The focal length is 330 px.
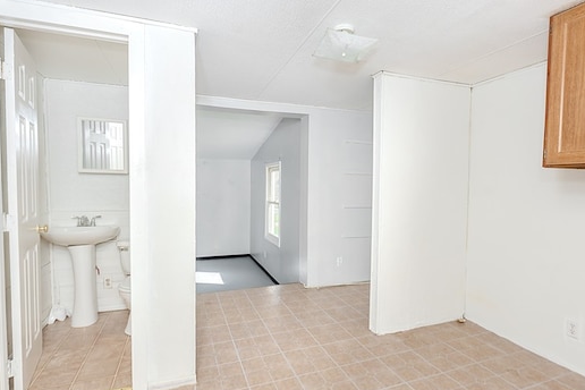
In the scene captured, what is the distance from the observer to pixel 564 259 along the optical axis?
2212 millimetres

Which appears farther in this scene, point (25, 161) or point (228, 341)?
point (228, 341)

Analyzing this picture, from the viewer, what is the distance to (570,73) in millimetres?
1708

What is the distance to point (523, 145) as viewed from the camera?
2.51m

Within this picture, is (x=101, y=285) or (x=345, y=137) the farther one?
(x=345, y=137)

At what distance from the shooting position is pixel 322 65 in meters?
2.59

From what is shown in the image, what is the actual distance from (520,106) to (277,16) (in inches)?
78.6

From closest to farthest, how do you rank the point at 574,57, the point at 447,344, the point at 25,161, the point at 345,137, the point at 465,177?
the point at 574,57
the point at 25,161
the point at 447,344
the point at 465,177
the point at 345,137

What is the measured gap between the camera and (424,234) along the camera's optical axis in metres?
2.84

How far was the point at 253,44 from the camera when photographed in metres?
2.23

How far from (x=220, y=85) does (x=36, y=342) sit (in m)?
2.42

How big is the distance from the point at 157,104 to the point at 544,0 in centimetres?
209

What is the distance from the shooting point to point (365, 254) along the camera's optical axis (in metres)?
4.20

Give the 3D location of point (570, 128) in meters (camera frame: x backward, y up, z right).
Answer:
(-1.71, 0.35, 1.48)

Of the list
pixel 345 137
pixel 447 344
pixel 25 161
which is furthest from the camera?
pixel 345 137

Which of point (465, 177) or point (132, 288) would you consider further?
point (465, 177)

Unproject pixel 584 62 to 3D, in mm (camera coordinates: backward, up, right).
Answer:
(-1649, 671, 1486)

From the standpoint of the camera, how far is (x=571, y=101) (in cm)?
170

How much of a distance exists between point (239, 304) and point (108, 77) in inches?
95.5

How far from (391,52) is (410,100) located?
59 cm

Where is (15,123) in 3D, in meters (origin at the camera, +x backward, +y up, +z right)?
(-1.86, 0.39, -1.49)

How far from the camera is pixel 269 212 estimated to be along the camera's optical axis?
6264 mm

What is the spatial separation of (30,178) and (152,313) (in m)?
1.18
